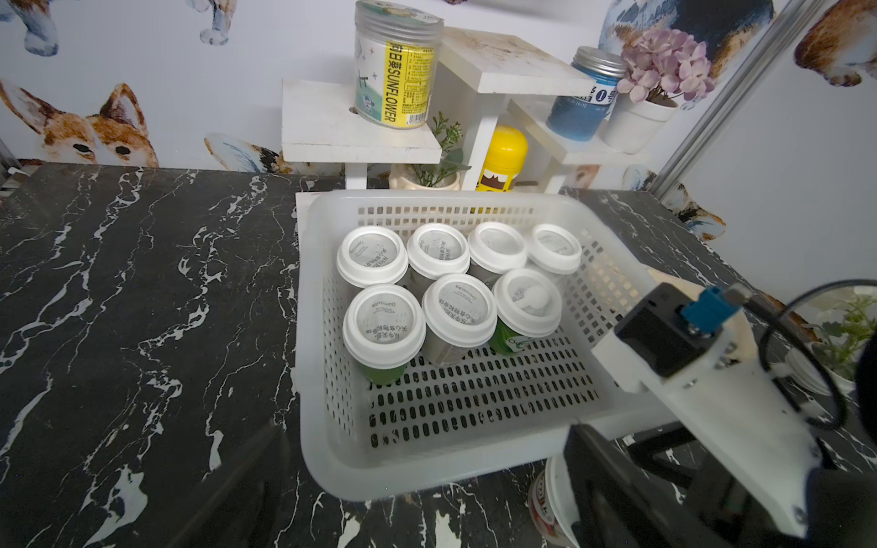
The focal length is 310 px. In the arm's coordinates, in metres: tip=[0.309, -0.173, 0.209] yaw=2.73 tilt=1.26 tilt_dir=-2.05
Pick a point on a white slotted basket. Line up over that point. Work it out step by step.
White slotted basket: at (482, 415)
Going straight down, the gripper lands at: (394, 503)
Error right in the image ≈ 0.091 m
Error up in the image ≈ 0.083 m
Image right, in the arm's axes = (cos(yaw), sin(yaw)) = (cos(2.73), sin(2.73)) = (-0.916, 0.400)
Image up, in the arm's axes = (-sin(yaw), cos(yaw)) = (-0.400, -0.916)
Move = error right × image right + error up × image up = 0.091 × (-0.916, 0.400) + 0.083 × (-0.400, -0.916) = (-0.117, -0.040) m
Target = tip + move = (0.309, -0.173) + (-0.117, -0.040) = (0.192, -0.213) m
Length of the move = √((-0.117)² + (-0.040)²) = 0.124 m
Lined up to begin with (within 0.02 m)? 0.124 ≥ 0.02, so no
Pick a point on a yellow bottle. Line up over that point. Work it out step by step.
Yellow bottle: at (507, 153)
Going straight down, the gripper lands at: (394, 503)
Error right in the image ≈ 0.124 m
Error up in the image ≈ 0.369 m
Image right, in the arm's axes = (cos(yaw), sin(yaw)) = (cos(2.73), sin(2.73)) = (-0.916, 0.400)
Image up, in the arm's axes = (-sin(yaw), cos(yaw)) = (-0.400, -0.916)
Move = error right × image right + error up × image up = 0.124 × (-0.916, 0.400) + 0.369 × (-0.400, -0.916) = (-0.261, -0.288) m
Target = tip + move = (0.309, -0.173) + (-0.261, -0.288) = (0.048, -0.461) m
Length of the move = √((-0.261)² + (-0.288)²) = 0.389 m
Lined up to begin with (within 0.02 m)? 0.389 ≥ 0.02, so no
